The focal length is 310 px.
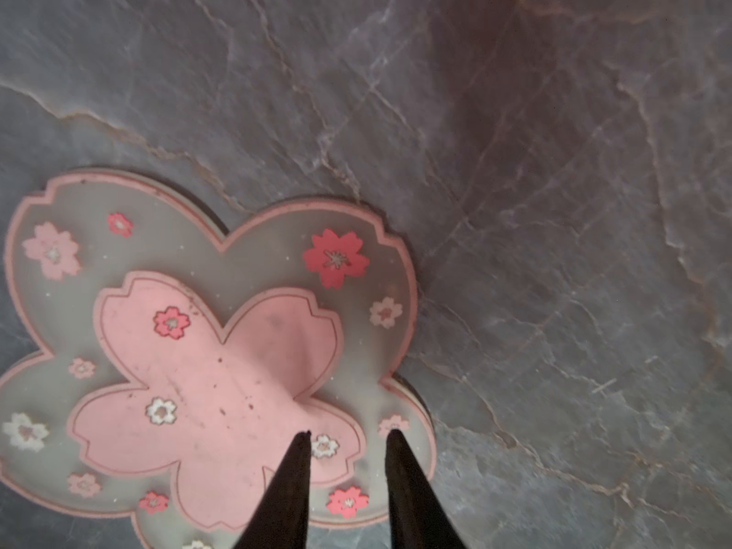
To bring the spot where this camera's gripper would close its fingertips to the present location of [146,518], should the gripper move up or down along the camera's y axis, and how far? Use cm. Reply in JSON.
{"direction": "down", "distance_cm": 4.1}

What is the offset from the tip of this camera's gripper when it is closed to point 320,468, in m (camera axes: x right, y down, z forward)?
(-0.011, 0.018, 0.022)

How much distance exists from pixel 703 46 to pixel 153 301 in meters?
0.171

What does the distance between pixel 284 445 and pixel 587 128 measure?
0.136 meters

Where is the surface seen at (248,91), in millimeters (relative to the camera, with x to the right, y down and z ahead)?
(-31, -45, 79)

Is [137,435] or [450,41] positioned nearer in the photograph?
[450,41]

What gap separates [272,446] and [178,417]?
34 mm

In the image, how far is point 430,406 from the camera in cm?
11.3

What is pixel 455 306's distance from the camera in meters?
0.104

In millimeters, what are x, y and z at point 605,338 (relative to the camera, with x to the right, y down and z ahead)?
(84, 21, 114)

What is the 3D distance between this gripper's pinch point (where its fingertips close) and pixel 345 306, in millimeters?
41

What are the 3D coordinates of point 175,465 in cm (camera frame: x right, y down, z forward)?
(-7.1, 6.7, 11.2)

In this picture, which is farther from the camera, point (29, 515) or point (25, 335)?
point (29, 515)

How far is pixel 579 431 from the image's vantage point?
0.125 meters

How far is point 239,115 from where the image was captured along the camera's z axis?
8.0 cm

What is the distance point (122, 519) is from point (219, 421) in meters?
0.063

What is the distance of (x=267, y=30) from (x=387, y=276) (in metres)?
0.069

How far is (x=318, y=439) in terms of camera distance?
0.369ft

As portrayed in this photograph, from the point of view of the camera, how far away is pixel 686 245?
106mm

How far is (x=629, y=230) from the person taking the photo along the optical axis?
0.338ft

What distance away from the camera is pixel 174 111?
0.078m

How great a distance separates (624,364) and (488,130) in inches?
3.72

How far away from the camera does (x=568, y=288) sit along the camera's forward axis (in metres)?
0.106

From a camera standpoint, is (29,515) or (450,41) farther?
(29,515)

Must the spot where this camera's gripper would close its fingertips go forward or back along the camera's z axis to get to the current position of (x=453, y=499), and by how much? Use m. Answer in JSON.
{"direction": "forward", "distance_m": 0.034}
